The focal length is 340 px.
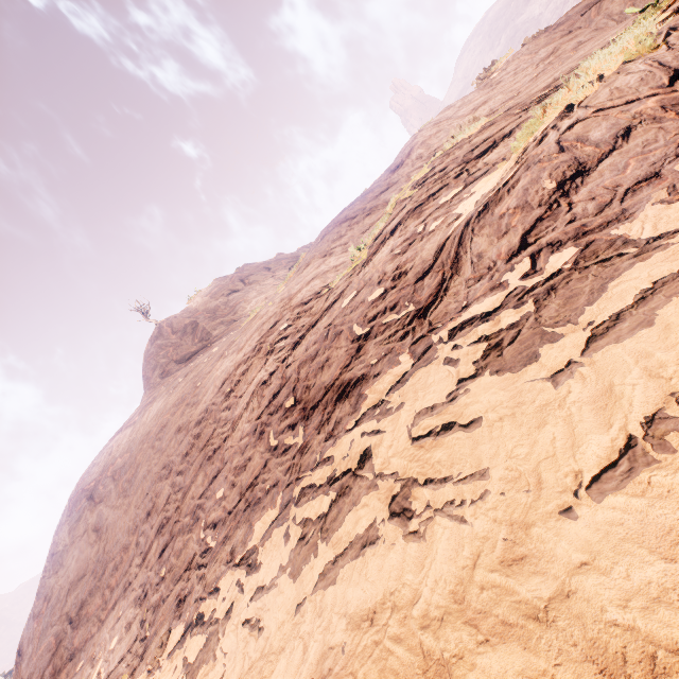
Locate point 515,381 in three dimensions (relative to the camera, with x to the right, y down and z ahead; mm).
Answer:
(1390, 332, 2688)

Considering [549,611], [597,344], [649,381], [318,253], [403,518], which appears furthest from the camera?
[318,253]

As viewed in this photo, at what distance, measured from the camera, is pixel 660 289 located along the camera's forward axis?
87.5 inches

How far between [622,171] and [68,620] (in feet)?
72.8

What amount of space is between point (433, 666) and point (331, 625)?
111 cm

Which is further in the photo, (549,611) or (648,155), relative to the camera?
(648,155)

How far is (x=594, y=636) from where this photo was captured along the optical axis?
1.27 meters

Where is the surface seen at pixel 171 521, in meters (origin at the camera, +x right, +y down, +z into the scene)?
(-5.11, 5.53, 10.31)

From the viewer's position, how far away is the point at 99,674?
9047mm

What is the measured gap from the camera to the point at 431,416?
3.23 meters

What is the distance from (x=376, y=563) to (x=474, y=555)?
89 centimetres

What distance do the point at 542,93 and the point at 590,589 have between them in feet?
34.8

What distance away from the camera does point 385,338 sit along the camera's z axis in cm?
549

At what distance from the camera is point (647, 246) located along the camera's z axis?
8.50 ft

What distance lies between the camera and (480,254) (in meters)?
4.45

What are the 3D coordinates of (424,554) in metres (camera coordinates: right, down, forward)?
(0.57, 1.43, 2.26)

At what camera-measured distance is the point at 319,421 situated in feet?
18.9

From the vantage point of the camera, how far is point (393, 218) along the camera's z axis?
877cm

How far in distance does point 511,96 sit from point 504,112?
384 centimetres

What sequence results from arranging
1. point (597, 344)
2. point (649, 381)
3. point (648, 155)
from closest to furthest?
point (649, 381) → point (597, 344) → point (648, 155)

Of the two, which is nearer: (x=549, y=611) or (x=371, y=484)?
(x=549, y=611)

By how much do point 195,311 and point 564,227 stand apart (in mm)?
33380
